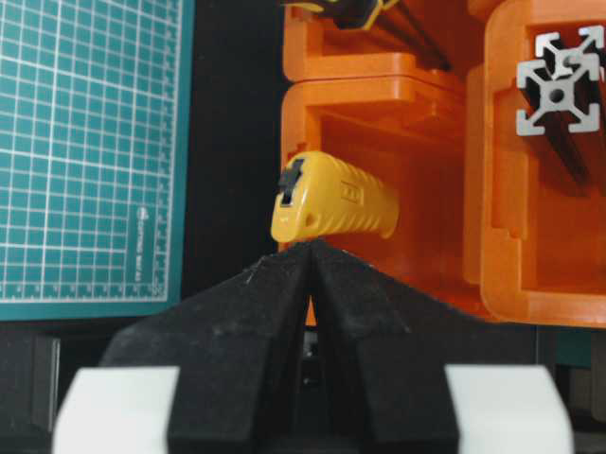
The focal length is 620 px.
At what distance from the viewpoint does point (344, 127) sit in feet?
0.969

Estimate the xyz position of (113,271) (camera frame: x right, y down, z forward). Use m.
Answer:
(-0.111, 0.021, 0.365)

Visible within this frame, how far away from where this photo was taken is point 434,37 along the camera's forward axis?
0.378m

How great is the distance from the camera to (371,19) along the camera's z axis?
0.273 m

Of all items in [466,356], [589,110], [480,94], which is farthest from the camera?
[480,94]

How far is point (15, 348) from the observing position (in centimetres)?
32.5

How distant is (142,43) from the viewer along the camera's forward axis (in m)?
0.376

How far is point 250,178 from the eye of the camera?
0.439 metres

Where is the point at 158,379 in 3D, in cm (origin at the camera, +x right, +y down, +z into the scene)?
(-1.7, 1.7, 7.4)

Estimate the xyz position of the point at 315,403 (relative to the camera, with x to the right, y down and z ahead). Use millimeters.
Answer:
(13, 130, 476)

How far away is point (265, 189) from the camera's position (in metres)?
0.449

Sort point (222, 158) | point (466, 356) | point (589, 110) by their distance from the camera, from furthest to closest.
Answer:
point (222, 158) > point (589, 110) > point (466, 356)

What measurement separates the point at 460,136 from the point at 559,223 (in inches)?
2.61

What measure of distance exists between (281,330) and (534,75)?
0.114 m

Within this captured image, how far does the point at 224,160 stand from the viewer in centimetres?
42.3

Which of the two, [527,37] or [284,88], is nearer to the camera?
[527,37]

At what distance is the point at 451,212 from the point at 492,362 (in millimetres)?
314

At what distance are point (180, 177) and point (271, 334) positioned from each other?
0.327 m

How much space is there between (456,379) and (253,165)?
14.59 inches

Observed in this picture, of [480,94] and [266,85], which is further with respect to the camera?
[266,85]

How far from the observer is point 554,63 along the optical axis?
181 millimetres

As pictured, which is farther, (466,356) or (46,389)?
(46,389)

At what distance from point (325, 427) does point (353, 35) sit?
0.309 meters
